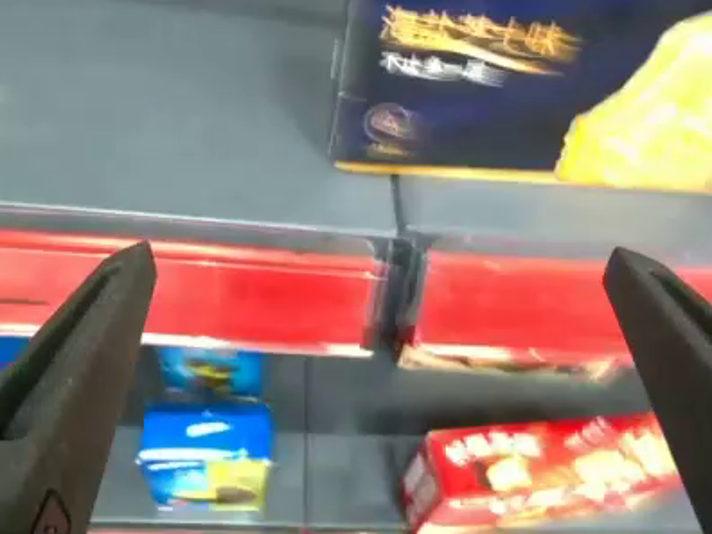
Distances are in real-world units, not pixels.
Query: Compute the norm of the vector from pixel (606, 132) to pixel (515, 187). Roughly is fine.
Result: 38mm
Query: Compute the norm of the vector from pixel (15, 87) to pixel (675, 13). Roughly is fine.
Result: 241mm
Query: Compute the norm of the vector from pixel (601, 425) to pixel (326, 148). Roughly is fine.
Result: 383mm
